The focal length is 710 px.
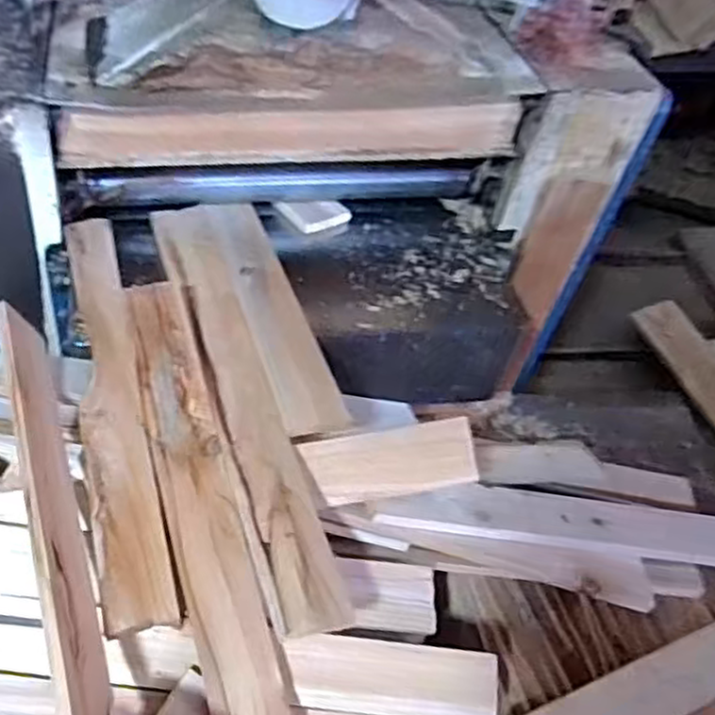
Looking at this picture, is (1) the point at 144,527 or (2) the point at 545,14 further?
(2) the point at 545,14

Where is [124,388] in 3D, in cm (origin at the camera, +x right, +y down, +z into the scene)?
(-24.0, 3.1, 70.7)

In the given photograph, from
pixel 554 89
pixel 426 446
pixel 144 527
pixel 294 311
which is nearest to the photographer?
pixel 144 527

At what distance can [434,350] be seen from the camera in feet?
2.986

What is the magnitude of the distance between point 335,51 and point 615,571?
62.3 cm

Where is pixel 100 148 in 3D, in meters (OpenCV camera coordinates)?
(-0.300, -0.231, 0.840)

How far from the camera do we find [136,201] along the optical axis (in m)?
0.926

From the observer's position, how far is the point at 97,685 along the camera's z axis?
487 mm

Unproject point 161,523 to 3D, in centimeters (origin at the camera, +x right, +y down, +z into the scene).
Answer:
(-18.3, 15.3, 62.9)

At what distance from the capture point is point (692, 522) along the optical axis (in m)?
0.877

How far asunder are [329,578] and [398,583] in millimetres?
129

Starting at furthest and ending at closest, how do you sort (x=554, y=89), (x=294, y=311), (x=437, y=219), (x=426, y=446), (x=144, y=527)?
(x=437, y=219) > (x=554, y=89) > (x=294, y=311) > (x=426, y=446) > (x=144, y=527)

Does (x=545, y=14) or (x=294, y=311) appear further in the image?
(x=545, y=14)

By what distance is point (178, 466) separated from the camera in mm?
666

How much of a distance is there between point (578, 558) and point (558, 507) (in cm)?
5.9

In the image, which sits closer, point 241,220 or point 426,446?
point 426,446

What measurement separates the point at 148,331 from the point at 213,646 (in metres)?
0.338

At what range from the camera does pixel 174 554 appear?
61.7cm

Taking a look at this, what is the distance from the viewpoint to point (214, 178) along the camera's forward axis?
93.4 centimetres

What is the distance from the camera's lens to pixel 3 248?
951mm

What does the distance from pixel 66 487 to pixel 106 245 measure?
0.339 m

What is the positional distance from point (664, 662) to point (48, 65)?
3.118ft

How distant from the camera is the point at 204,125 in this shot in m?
0.866
